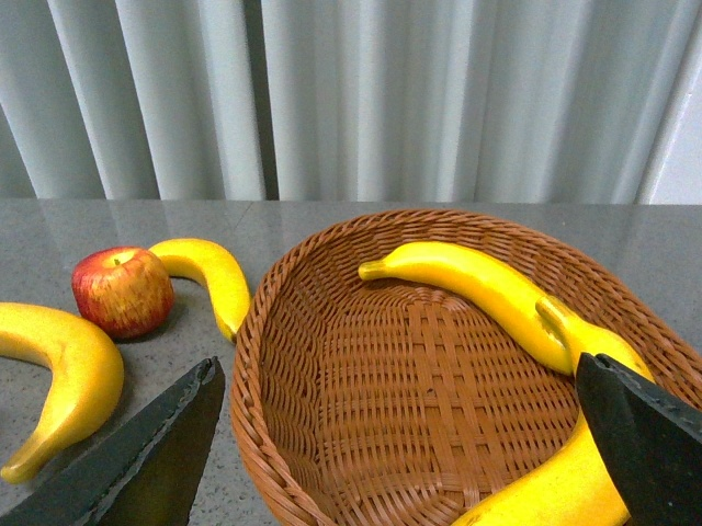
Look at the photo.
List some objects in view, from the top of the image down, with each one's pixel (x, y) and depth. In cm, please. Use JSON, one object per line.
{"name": "yellow banana", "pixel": [207, 263], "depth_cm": 39.3}
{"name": "red apple", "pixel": [127, 292], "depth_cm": 33.2}
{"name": "yellow banana", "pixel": [87, 366], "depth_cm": 27.3}
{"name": "brown wicker basket", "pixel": [354, 401], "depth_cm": 28.3}
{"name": "yellow banana", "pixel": [574, 487], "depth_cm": 19.0}

